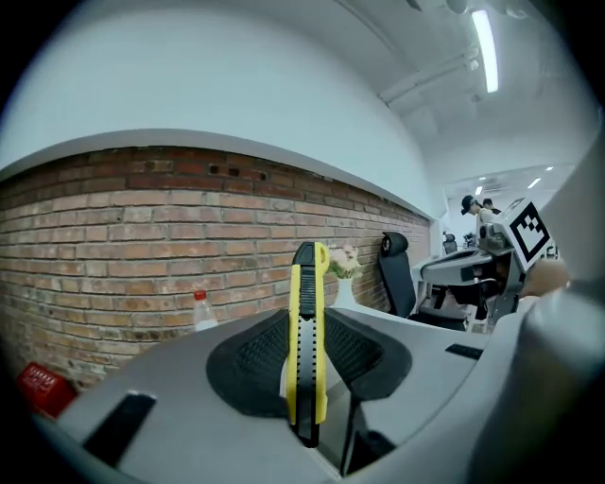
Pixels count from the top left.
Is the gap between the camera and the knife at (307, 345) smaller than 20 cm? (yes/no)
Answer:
Yes
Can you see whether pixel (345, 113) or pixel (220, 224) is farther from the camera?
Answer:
pixel (345, 113)
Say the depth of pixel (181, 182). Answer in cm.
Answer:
37.3
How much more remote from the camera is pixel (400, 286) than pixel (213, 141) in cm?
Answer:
50.3
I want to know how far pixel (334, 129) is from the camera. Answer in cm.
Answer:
58.8
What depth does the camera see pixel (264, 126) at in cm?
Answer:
39.3
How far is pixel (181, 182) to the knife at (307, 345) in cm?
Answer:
56.8
